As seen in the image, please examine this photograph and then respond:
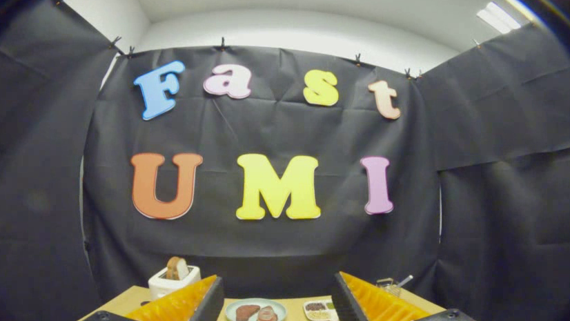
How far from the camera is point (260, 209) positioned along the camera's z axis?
85.1cm

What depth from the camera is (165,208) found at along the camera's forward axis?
0.774 m

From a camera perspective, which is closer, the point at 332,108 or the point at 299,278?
the point at 299,278

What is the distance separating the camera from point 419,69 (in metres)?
1.411

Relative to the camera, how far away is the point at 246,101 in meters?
1.017

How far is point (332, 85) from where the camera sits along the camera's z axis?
1158mm

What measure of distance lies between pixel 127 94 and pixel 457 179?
176.4 centimetres

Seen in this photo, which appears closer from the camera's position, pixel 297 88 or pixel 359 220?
pixel 359 220

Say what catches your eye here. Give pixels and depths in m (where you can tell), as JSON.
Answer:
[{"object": "pale green plate", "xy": [279, 308]}, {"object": "white toaster", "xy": [173, 277], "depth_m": 0.515}, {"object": "small dish", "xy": [321, 311], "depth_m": 0.566}]

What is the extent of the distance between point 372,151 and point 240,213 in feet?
2.318

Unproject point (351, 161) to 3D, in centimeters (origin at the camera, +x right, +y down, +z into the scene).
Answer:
(30.7, -0.2, 101.6)

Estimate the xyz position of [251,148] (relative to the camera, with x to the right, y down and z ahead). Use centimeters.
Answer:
(-13.9, -6.2, 94.3)

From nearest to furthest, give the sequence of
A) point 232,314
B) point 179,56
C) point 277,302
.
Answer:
point 232,314 → point 277,302 → point 179,56

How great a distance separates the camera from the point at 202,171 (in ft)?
2.826

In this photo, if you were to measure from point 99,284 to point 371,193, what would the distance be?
1.361m

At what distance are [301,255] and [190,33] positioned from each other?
1.669m

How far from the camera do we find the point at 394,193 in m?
1.001

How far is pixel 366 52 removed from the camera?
4.528 ft
